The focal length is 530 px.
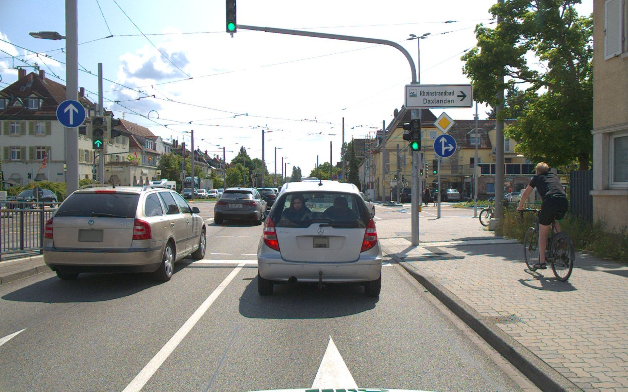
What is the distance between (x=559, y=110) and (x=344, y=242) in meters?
13.1

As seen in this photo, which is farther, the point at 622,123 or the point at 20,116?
the point at 20,116

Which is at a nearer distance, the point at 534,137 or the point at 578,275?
the point at 578,275

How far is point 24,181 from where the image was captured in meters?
65.9

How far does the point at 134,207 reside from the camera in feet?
24.2

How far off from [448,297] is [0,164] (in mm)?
57211

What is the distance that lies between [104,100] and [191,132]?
58.5 meters

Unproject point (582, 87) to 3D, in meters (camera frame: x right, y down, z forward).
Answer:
(8.13, -3.11, 16.32)

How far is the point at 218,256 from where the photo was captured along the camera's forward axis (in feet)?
37.0

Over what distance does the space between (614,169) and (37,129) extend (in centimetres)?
6862

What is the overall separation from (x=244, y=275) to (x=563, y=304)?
506cm

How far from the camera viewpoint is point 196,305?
264 inches

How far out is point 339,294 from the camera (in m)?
7.32

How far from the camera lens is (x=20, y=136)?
65.6 m

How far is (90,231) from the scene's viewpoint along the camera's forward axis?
706 cm

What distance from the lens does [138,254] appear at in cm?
709

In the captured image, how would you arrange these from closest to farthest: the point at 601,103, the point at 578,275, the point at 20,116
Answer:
the point at 578,275 → the point at 601,103 → the point at 20,116

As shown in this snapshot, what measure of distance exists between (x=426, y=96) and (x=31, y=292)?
1026cm

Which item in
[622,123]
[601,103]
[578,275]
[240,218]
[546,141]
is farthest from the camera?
[240,218]

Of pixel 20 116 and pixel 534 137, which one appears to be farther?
pixel 20 116

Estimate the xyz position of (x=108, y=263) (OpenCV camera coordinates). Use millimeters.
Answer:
(-2787, 889, 6974)

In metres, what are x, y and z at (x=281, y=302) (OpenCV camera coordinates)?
(-0.50, 1.38, 6.97)

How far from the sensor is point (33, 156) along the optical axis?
6580 cm
